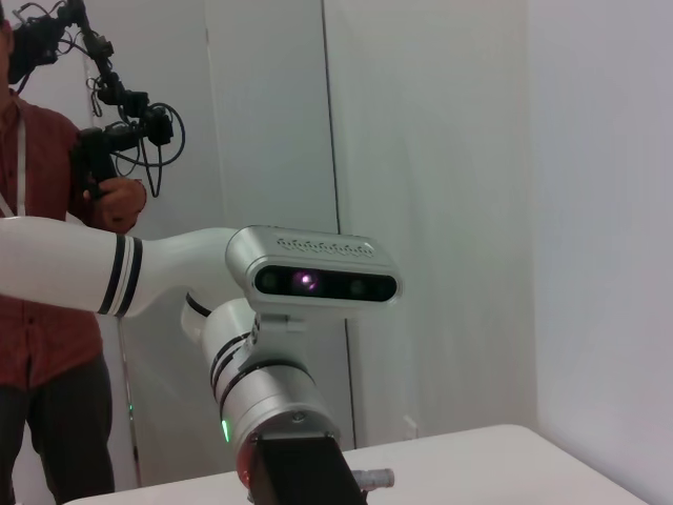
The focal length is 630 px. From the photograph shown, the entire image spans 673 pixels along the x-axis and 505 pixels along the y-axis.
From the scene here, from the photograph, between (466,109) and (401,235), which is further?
(401,235)

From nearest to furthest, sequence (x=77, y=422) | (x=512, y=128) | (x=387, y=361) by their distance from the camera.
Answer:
1. (x=512, y=128)
2. (x=77, y=422)
3. (x=387, y=361)

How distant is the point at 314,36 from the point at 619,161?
133.9 cm

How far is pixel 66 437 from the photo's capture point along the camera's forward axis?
1.32m

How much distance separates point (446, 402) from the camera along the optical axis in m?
1.36

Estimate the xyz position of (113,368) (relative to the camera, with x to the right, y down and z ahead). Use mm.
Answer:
(-631, 312, 1754)

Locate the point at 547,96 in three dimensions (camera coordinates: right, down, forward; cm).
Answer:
(23.9, -18.6, 75.2)

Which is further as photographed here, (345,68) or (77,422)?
(345,68)

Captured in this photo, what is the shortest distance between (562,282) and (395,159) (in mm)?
795

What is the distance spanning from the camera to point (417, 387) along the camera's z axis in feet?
4.88

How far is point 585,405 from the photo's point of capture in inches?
28.84

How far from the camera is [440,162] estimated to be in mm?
1305

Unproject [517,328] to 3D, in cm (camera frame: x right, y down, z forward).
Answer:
(29.9, 12.7, 109.5)

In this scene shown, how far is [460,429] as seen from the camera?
1318mm

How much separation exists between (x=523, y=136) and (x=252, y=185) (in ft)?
3.14

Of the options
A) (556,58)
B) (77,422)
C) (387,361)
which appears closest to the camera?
(556,58)

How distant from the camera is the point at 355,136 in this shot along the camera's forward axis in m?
1.70

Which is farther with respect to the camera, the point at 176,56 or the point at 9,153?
the point at 176,56

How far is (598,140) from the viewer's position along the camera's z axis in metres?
0.67

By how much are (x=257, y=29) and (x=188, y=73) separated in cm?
22.7

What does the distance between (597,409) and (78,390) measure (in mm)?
1033

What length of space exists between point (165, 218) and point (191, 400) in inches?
20.37

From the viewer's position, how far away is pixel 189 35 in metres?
1.77
